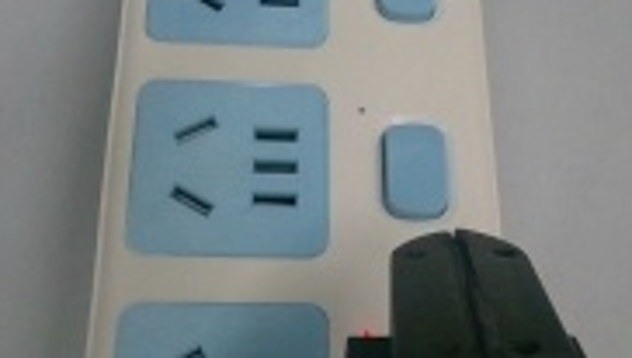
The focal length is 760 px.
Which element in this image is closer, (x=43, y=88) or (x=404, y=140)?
(x=404, y=140)

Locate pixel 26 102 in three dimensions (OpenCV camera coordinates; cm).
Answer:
(-6.3, -1.6, 17.4)

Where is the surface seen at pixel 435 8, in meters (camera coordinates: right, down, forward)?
(0.024, -0.034, 0.153)

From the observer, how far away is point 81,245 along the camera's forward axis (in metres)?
0.16

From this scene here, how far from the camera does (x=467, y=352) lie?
7.8cm

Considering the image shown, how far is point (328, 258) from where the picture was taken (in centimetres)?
13.1

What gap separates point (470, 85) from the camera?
147 millimetres

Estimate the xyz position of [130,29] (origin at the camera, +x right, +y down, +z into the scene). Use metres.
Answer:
(-0.034, -0.028, 0.148)

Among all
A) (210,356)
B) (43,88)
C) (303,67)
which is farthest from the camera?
(43,88)

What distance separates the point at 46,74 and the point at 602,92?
130 millimetres

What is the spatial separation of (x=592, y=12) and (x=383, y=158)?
8.8 centimetres

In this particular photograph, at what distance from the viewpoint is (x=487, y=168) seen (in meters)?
0.14

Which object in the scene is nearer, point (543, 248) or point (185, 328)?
point (185, 328)

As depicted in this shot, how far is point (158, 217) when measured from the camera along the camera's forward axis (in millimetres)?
132

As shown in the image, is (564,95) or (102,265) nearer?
(102,265)

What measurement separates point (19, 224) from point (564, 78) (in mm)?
129

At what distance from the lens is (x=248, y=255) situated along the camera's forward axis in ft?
0.43

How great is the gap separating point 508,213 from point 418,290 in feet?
0.28

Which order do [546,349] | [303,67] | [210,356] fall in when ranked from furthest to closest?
[303,67] > [210,356] > [546,349]

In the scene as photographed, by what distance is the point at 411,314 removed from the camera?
3.34 inches

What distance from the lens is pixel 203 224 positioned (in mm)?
132

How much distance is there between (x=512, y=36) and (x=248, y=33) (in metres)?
0.07
